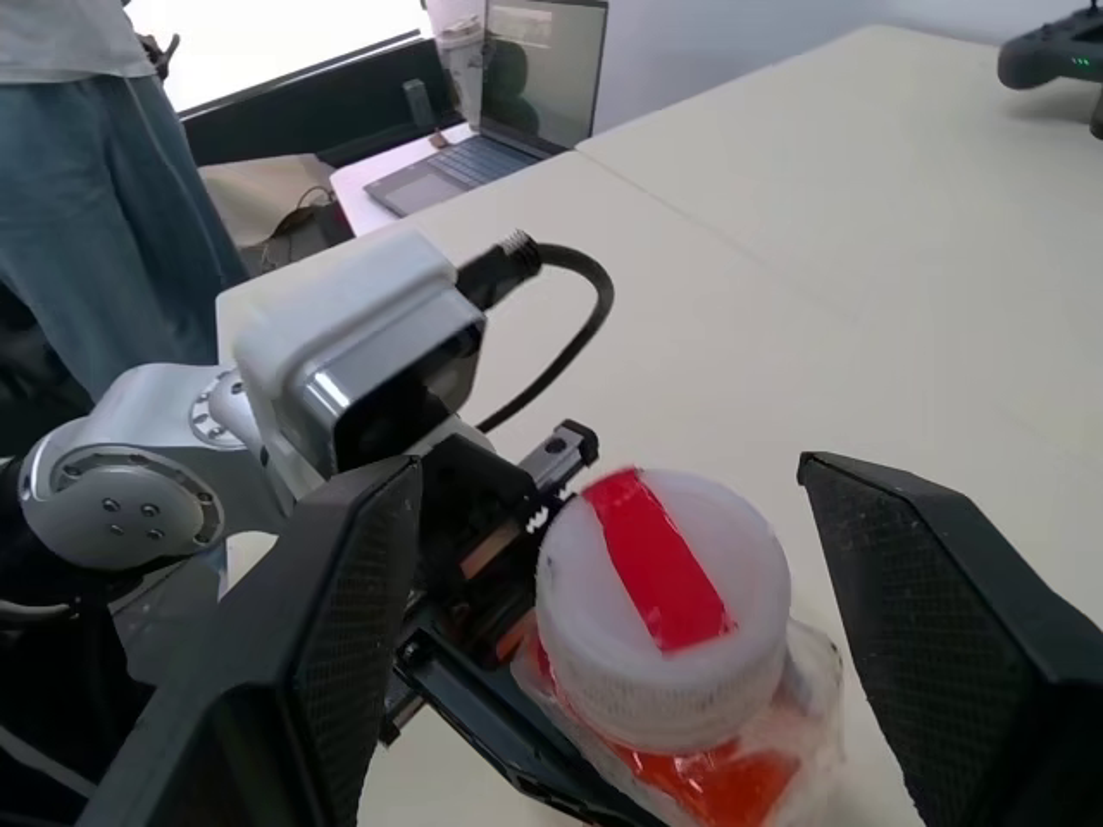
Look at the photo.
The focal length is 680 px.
open gripper how much for the red-and-white cap? [cm] No need to be exact.

4

How far into the scene is the red-and-white cap, counting from the camera? [cm] No need to be exact.

10

